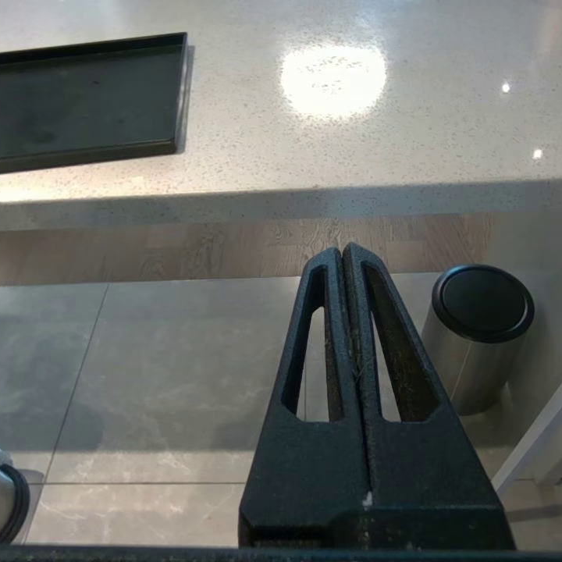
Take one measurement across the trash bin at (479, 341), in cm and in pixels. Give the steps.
True size ~ 18.9 cm
Edges: (427, 318), (515, 357)
Size in the image = sqrt((515 - 427)**2 + (357 - 318)**2) = 96 px
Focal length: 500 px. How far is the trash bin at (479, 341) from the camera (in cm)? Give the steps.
Depth = focal length * true size / size in the image = 500 * 18.9 / 96 = 98.4 cm
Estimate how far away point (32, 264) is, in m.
1.54
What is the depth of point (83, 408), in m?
1.23
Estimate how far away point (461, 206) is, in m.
0.47
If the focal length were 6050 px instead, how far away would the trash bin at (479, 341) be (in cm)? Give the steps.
Depth = focal length * true size / size in the image = 6050 * 18.9 / 96 = 1191.1 cm
